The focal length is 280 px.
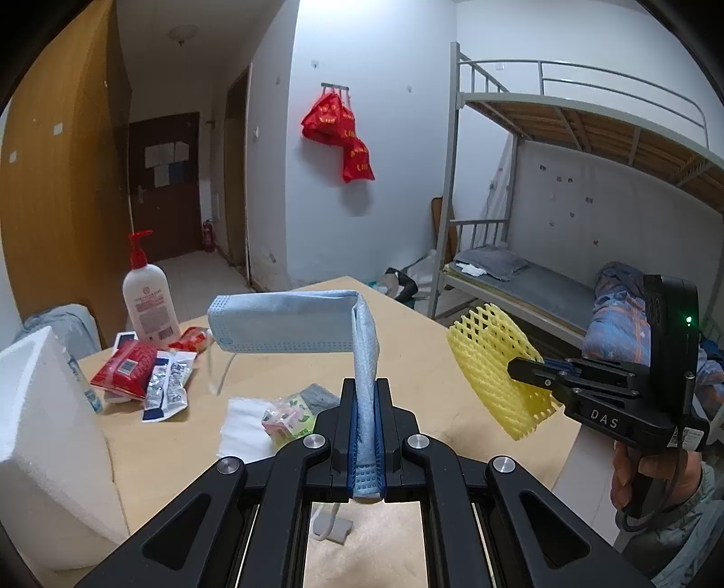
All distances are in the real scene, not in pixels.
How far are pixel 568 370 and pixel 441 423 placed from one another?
17.3 cm

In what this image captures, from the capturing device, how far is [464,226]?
218.3 centimetres

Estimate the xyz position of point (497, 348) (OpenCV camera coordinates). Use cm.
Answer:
(11.2, 2.8, 21.4)

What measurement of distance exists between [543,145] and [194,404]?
8.157 ft

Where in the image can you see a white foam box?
[41,443]

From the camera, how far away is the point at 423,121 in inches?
71.63

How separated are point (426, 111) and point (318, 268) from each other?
1.58 meters

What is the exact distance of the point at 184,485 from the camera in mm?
199

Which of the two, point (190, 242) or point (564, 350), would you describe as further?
point (190, 242)

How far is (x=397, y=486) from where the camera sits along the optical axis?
6.6 cm

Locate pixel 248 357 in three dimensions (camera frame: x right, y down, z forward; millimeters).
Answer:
(-174, 64, 393)

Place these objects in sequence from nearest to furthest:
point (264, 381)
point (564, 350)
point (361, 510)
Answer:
point (361, 510), point (264, 381), point (564, 350)

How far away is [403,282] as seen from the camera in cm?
196.4

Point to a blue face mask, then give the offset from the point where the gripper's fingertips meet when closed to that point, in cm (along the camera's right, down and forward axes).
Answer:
(317, 326), offset (-2.2, -2.9, 0.2)

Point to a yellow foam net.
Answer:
(498, 362)

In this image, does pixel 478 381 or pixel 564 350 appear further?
pixel 564 350

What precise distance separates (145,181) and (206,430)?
4006mm

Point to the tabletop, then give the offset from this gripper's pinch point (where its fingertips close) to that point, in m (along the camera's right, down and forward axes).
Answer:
(421,358), offset (0.089, 0.031, 0.288)

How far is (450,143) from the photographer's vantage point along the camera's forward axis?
4.026ft

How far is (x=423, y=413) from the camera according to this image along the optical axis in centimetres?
31.8

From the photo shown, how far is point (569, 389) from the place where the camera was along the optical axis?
0.480ft
